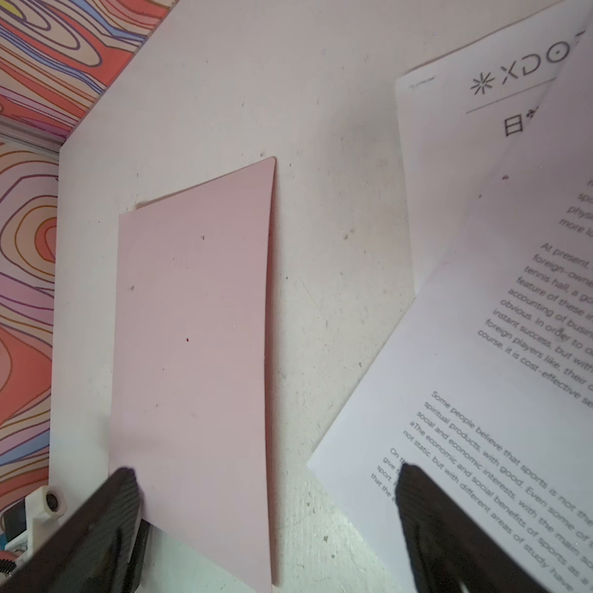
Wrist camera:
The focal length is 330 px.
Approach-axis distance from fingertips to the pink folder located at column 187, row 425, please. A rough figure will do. 17 cm.
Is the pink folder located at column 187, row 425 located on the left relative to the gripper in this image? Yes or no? Yes.
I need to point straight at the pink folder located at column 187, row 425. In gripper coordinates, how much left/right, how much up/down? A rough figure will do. Left: 7 cm, then down: 16 cm.
